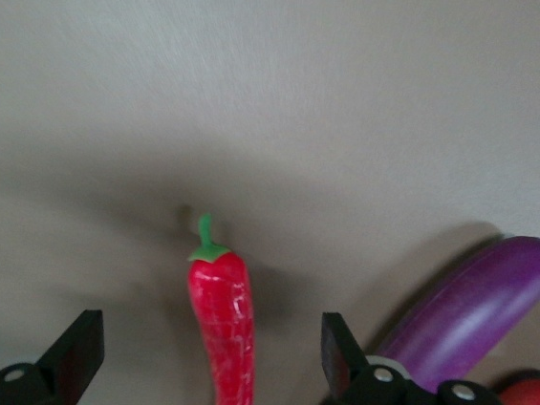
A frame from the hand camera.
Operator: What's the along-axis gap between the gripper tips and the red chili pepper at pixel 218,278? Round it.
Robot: That'd be 2 cm.
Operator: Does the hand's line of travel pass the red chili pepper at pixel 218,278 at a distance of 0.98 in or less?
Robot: yes
